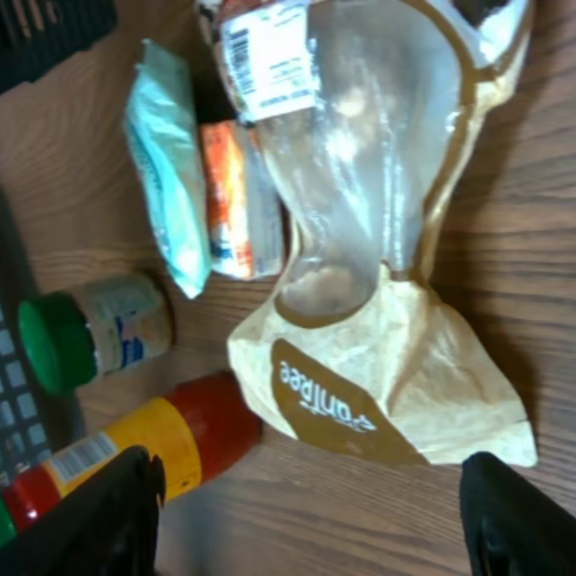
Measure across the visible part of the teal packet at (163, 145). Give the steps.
True size ~ 12.2 cm
Endpoints: (147, 40), (186, 295)
Size in pixels = sqrt((186 - 147)**2 + (295 - 40)**2) = 258 px
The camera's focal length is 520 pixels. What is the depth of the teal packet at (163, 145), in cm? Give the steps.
Distance = focal length * true size / size in pixels = 520 * 12.2 / 258 = 24.6 cm
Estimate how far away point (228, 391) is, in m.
0.328
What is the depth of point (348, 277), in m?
0.209
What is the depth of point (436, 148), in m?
0.157
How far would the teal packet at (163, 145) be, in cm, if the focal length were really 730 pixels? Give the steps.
Distance = focal length * true size / size in pixels = 730 * 12.2 / 258 = 34.5 cm
